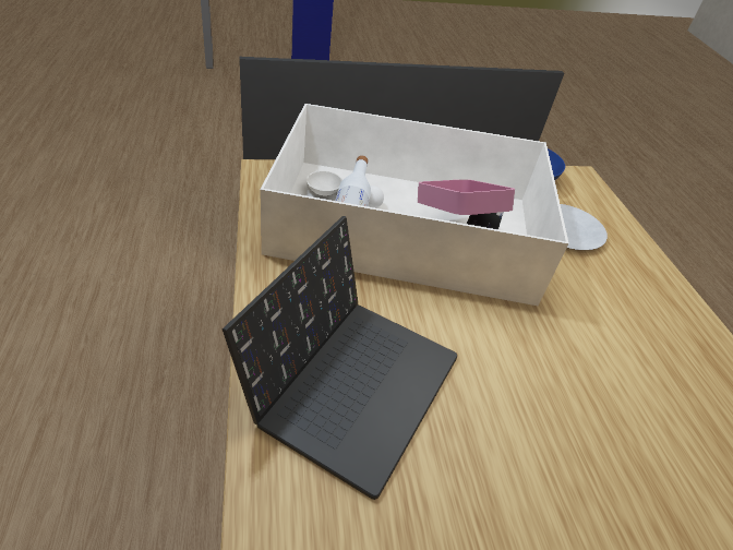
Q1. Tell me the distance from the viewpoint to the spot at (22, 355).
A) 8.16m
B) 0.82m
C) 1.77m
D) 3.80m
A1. C

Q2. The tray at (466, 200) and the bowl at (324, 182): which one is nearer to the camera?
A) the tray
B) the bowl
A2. A

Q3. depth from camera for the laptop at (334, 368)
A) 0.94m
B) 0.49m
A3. A

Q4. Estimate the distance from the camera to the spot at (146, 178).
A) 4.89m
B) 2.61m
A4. B

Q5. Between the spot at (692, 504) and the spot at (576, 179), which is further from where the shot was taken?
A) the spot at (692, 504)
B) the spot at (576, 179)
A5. B

